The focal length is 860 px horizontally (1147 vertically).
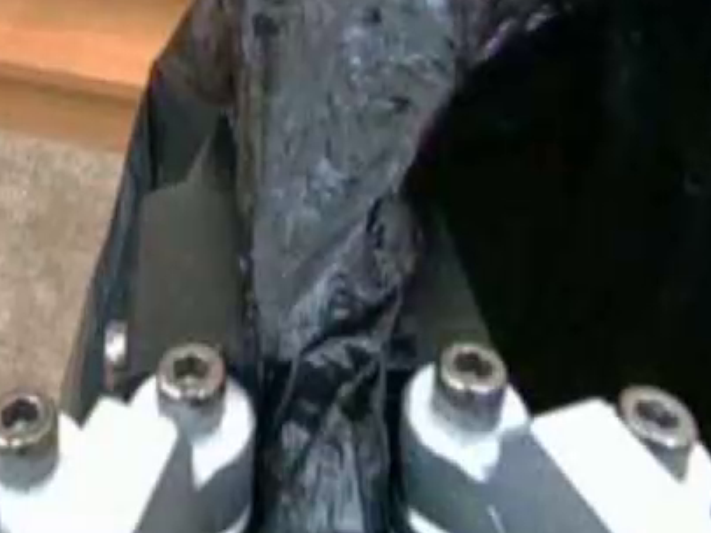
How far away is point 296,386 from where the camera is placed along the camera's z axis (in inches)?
3.73

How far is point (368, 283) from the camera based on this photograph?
0.099 metres

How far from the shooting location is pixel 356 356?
0.317ft

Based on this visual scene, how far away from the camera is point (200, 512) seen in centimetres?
8.8

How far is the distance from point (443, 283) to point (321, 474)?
26 mm

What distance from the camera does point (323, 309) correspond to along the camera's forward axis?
9.7 cm

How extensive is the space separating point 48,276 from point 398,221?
22.15 inches

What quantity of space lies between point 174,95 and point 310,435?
0.179ft

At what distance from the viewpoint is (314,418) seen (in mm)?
94

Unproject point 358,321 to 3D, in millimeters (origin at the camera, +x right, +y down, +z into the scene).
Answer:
(0, 4, 98)

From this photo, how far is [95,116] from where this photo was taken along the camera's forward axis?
2.176 feet

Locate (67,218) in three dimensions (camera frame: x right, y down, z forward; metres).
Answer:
(-0.225, -0.028, 0.644)

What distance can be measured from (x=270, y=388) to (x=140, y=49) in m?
0.598

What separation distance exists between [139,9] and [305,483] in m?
0.640

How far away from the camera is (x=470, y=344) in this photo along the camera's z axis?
9.7 cm

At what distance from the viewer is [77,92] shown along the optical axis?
0.650m

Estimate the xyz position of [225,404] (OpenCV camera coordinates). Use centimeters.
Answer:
(-1.4, 1.1, 9.1)
